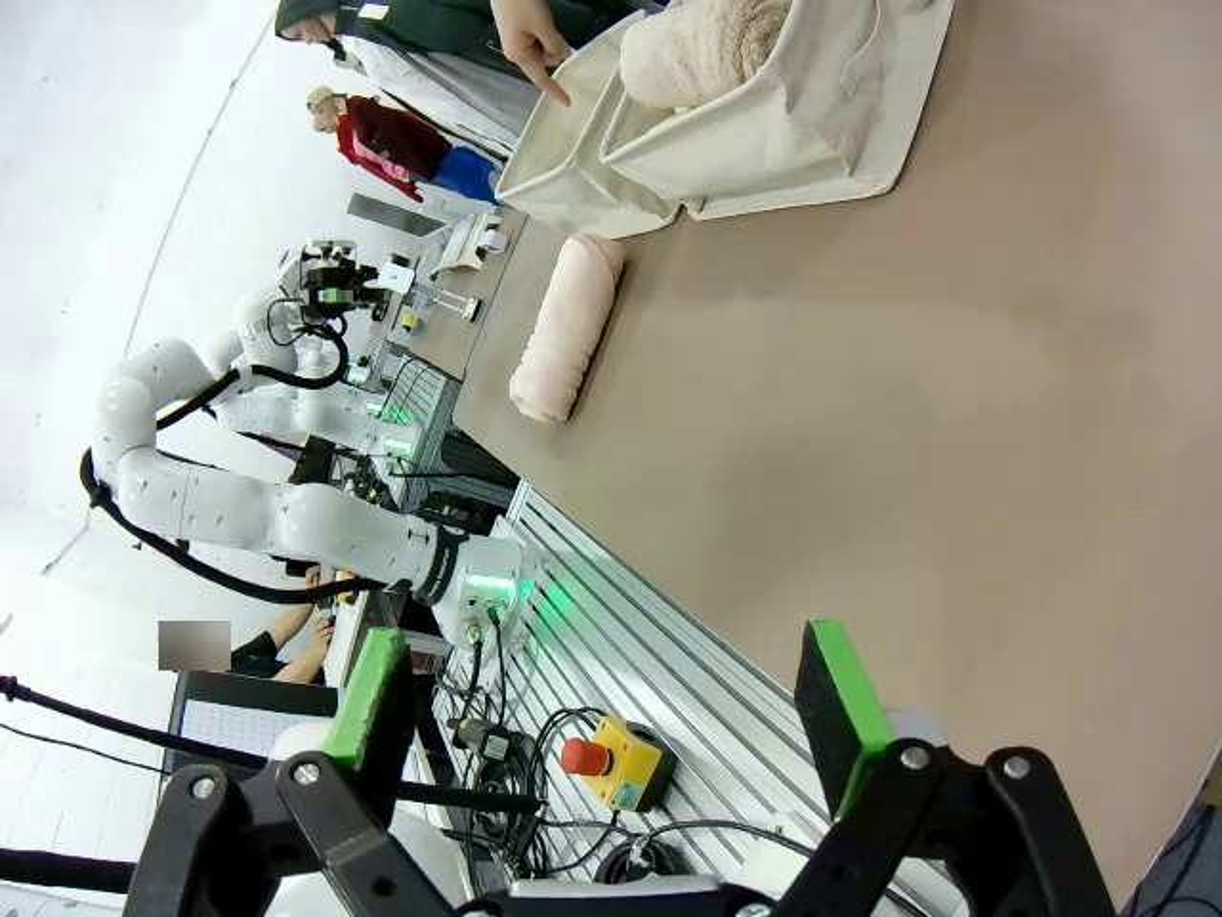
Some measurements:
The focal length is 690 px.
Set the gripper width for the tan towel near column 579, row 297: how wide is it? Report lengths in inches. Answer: 2.8 in.
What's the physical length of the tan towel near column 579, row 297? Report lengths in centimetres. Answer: 21.3 cm.
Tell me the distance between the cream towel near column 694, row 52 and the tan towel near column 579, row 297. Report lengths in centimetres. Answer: 32.8 cm.
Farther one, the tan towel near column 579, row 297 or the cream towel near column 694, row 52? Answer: The tan towel.
